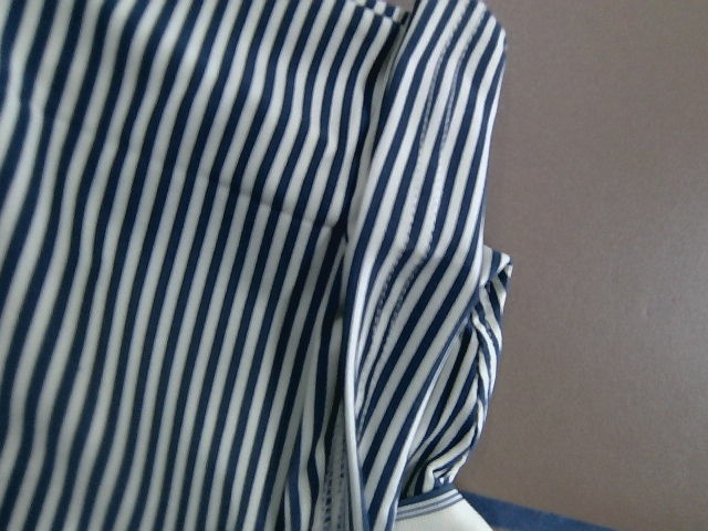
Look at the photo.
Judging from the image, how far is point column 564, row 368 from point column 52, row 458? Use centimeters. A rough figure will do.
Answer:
Close to 17 cm.
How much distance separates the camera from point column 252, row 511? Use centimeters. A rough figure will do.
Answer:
15 cm from the camera.
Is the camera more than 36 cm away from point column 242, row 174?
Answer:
no
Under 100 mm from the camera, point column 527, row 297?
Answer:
no
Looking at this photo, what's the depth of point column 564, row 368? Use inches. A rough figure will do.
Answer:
7 in, roughly.
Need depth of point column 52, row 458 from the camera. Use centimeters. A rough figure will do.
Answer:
It's roughly 13 cm from the lens.
